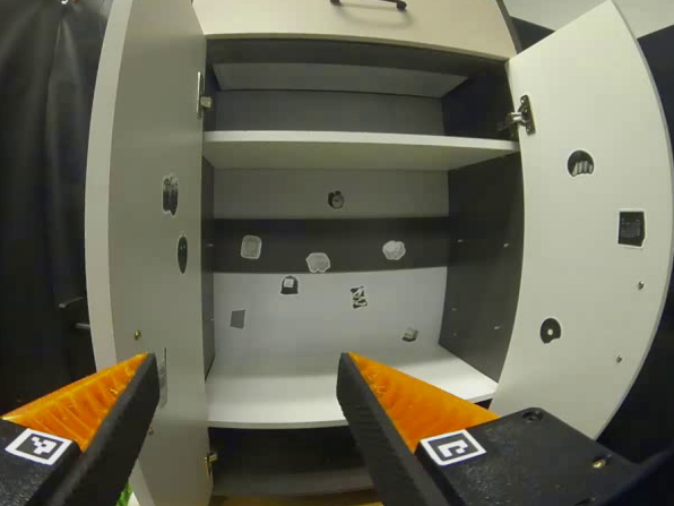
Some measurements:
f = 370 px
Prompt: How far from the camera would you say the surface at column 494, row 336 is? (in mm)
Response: about 563 mm

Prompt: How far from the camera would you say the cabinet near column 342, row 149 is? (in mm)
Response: about 480 mm

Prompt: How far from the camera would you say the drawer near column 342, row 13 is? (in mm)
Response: about 407 mm

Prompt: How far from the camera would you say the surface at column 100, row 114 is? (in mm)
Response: about 147 mm

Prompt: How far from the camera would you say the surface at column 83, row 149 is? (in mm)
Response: about 602 mm

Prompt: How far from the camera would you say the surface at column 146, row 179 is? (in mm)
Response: about 212 mm

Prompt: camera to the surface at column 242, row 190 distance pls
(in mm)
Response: about 633 mm

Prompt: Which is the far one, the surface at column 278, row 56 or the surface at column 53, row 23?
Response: the surface at column 53, row 23

